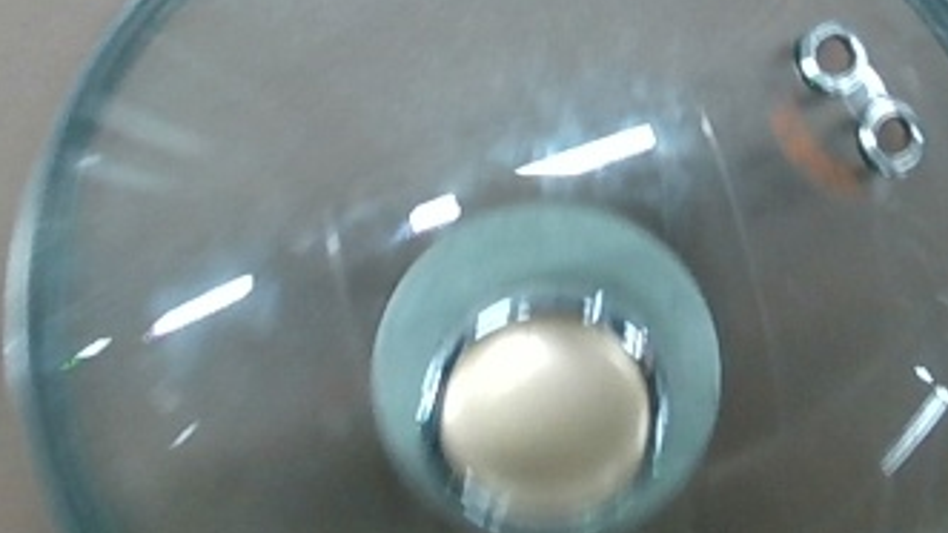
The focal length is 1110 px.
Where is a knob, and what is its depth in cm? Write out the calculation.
Location: (542, 411)
Edges: (439, 419), (651, 419)
Size in the image = 651 - 439 = 212 px
Real size ≈ 3.9 cm
Depth = focal length · real size / size in the image = 1110 · 3.9 / 212 = 20.4 cm
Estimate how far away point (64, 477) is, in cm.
25.4
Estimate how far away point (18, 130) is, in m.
0.250
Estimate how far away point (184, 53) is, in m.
0.249
